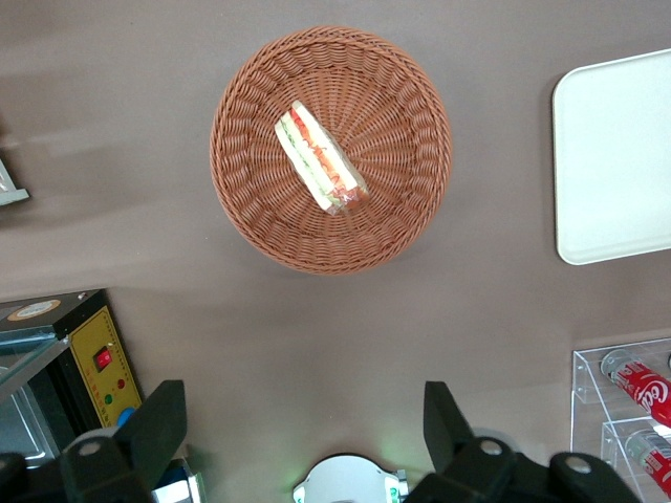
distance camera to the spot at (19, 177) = 55.3 centimeters
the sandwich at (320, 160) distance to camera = 44.7 centimeters
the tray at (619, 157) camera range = 54.5 centimeters
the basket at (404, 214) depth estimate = 53.8 centimeters
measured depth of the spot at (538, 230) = 57.8 centimeters
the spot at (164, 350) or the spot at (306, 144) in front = The spot at (306, 144)
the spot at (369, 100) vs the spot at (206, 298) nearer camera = The spot at (369, 100)
